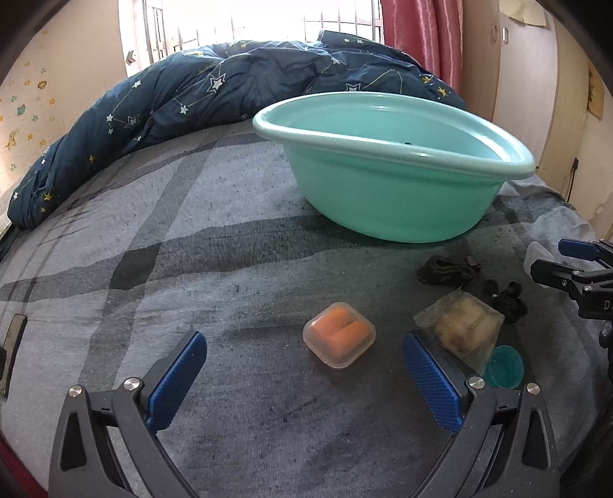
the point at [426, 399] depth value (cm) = 7.6
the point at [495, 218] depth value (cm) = 19.2
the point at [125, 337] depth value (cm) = 13.9
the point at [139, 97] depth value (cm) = 39.4
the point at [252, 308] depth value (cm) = 15.2
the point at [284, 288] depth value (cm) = 16.1
